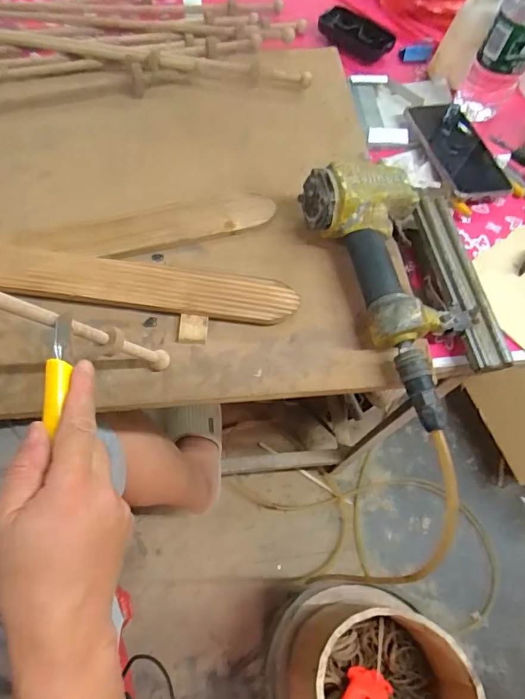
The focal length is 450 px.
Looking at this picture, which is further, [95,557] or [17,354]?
[17,354]

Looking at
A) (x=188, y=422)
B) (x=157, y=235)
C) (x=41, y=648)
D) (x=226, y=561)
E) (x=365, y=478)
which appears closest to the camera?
(x=41, y=648)

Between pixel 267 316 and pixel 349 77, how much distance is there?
1.305 ft

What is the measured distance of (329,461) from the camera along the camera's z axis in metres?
0.916

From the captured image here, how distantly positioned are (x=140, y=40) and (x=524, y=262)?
0.569m

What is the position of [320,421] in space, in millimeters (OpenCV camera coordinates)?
(119, 169, 1015)

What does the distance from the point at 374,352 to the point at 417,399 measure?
0.067 meters

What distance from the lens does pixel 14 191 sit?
19.31 inches

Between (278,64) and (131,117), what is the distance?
211 mm

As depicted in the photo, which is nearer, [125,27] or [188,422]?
[125,27]

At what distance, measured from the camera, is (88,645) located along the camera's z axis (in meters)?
0.239

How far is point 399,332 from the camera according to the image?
430mm

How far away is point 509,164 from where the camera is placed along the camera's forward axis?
0.607 m

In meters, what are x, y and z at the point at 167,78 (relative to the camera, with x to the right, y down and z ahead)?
(-0.129, -0.348, 0.588)

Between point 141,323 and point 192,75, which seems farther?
point 192,75

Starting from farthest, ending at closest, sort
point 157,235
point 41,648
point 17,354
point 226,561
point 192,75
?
point 226,561
point 192,75
point 157,235
point 17,354
point 41,648

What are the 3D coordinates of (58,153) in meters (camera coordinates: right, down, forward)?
(-0.254, -0.237, 0.532)

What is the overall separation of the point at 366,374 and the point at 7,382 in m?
0.348

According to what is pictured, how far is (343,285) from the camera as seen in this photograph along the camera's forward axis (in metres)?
0.494

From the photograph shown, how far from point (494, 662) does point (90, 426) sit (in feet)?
3.323

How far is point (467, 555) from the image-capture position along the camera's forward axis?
0.996 m

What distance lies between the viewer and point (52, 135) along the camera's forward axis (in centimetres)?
54.0

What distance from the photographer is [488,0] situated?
58.3 cm
